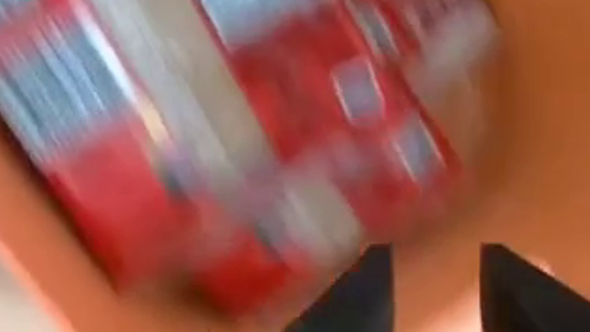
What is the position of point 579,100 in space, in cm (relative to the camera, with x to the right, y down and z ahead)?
(9.6, -2.2, 19.3)

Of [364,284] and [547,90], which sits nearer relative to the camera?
[364,284]

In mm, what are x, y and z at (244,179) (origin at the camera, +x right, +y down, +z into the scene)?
(-17, 5, 222)

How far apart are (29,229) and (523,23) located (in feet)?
0.568

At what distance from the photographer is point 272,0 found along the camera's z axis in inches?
8.33

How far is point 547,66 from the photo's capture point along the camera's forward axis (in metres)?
0.207

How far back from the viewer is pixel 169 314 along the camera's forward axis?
22.6cm

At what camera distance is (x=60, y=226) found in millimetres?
211

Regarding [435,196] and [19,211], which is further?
[435,196]

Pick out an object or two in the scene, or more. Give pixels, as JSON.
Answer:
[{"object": "bags", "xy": [205, 29]}]

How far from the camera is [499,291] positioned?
0.087m

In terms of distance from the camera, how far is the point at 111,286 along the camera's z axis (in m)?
0.220

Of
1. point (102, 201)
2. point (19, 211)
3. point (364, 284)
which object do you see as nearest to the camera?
point (364, 284)

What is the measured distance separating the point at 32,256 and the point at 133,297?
0.052 metres

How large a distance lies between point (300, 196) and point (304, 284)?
0.034m

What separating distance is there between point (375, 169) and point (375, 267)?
0.441 feet

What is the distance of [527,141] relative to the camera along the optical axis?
0.218 meters

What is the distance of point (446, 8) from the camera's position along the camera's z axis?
22.1cm
